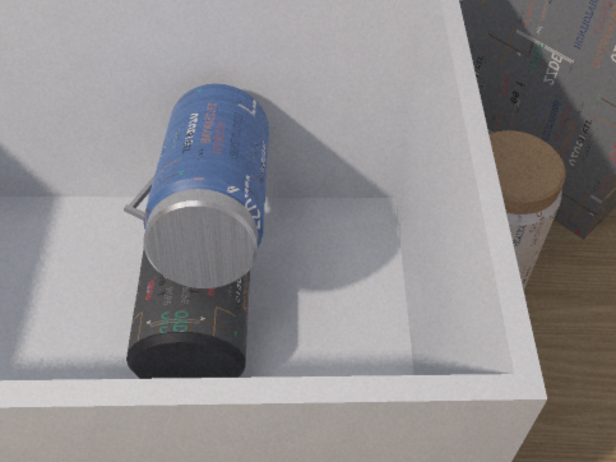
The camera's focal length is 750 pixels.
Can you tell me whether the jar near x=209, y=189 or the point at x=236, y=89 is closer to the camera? It's the jar near x=209, y=189.
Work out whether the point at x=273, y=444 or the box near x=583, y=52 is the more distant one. The box near x=583, y=52 is more distant.
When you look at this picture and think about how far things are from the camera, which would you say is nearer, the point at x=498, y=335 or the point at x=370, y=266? Closer: the point at x=498, y=335
